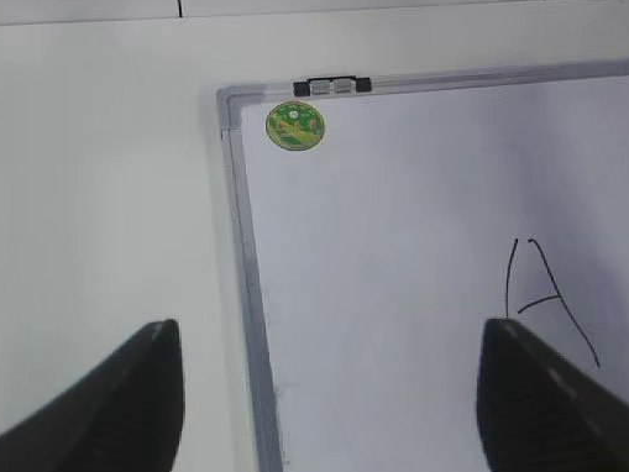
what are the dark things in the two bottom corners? probably the gripper's fingertips
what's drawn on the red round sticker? The round sticker is green, not red.
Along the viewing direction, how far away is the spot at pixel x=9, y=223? It's roughly 0.50 meters from the lens.
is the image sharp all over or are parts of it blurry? The board area is fairly sharp, but the dark shapes in the bottom corners are blurry.
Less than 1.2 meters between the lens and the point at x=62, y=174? Yes.
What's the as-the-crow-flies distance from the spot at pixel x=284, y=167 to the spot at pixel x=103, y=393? Best guess: 0.46 meters.
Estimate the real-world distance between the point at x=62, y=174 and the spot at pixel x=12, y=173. Just about 0.04 meters.
